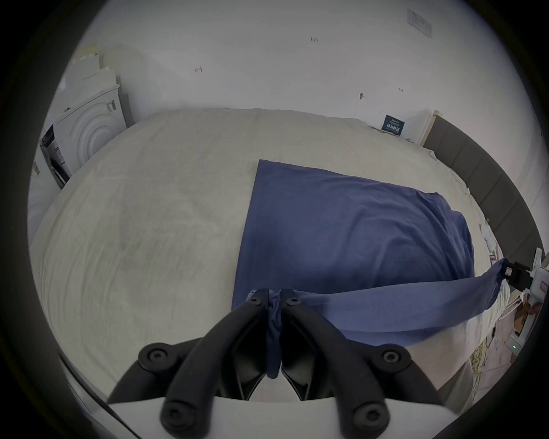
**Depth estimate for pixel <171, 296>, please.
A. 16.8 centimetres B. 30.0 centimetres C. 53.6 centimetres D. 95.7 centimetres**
A

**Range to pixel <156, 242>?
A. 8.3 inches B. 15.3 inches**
A

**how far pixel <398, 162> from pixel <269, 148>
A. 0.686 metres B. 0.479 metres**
B

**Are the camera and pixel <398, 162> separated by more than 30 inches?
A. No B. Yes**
A

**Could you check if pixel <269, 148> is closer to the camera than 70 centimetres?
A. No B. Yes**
B

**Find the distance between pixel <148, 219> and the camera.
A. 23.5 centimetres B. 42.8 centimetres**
A

